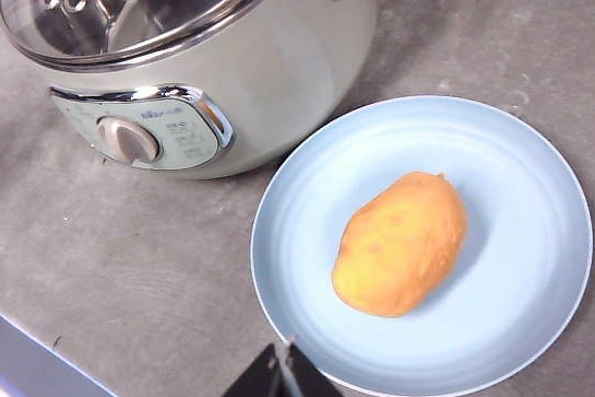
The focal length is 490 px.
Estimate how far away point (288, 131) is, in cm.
33.6
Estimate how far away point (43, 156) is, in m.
0.459
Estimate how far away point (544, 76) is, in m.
0.342
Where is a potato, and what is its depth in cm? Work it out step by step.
Location: (402, 242)
Edges: (342, 300), (458, 191)
Span in pixels = sqrt((458 - 342)^2 + (300 - 191)^2) = 159 px
Real span ≈ 9.1 cm
Distance = focal length * real span / span in pixels = 490 * 9.1 / 159 = 28.0 cm
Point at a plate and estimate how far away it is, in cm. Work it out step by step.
Location: (512, 317)
Edges: (306, 140), (542, 353)
Span in pixels = sqrt((542 - 306)^2 + (353 - 140)^2) = 318 px
Real span ≈ 20.0 cm
Distance = focal length * real span / span in pixels = 490 * 20.0 / 318 = 30.8 cm
